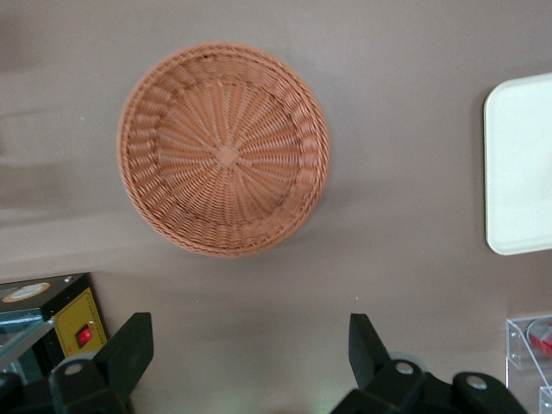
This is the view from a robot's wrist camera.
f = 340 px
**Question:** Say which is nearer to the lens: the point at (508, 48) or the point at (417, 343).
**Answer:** point at (508, 48)

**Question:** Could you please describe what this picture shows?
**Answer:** A round woven basket lies on a plain grey surface, with a white rounded-corner item to the right, a black and yellow device with a red part at the lower left, a clear box at the lower right, and two black gripper fingers at the bottom edge.

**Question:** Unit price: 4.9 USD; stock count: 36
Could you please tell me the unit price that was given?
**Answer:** 4.9 USD

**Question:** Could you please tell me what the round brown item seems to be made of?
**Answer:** Woven wicker or rattan

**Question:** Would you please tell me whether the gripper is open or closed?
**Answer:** The gripper is open.

